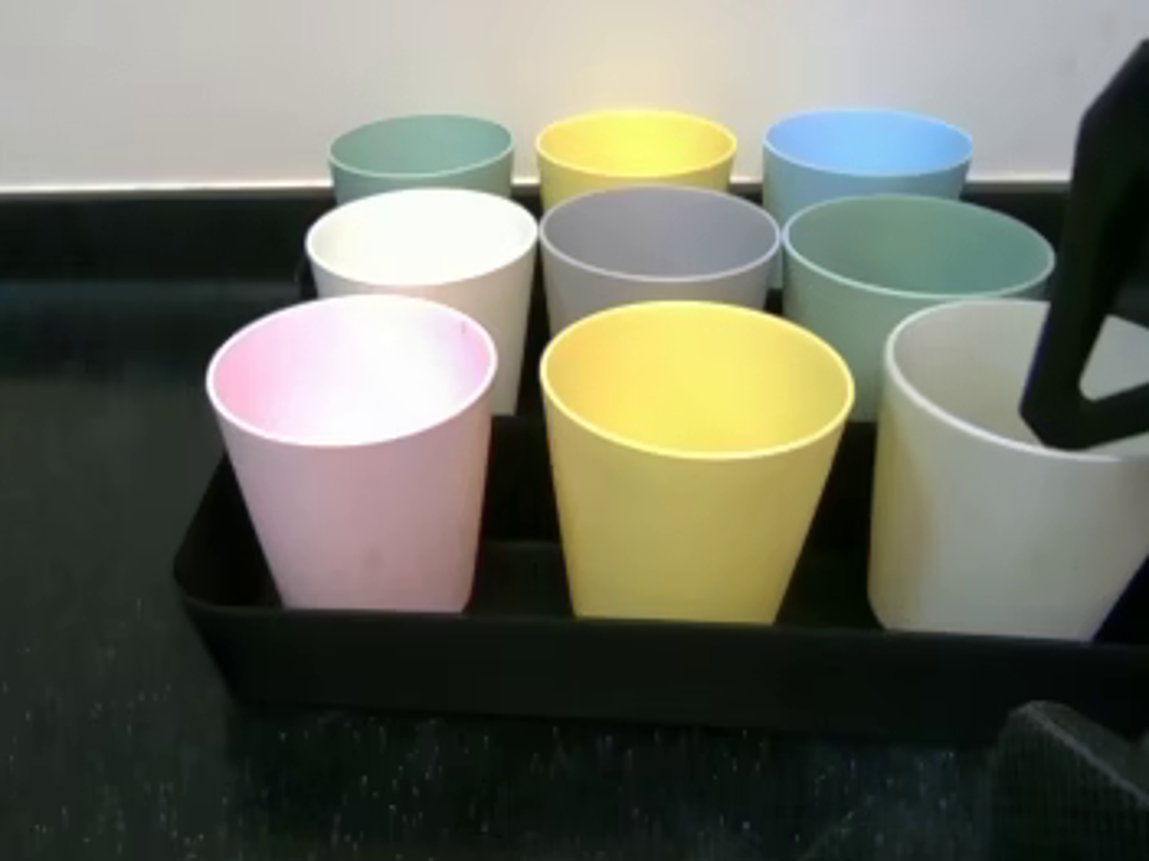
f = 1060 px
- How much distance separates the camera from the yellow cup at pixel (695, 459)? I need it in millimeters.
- About 227 mm
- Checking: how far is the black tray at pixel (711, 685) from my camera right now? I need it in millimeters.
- About 263 mm
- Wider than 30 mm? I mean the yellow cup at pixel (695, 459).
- Yes
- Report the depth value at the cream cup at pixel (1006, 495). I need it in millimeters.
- About 237 mm
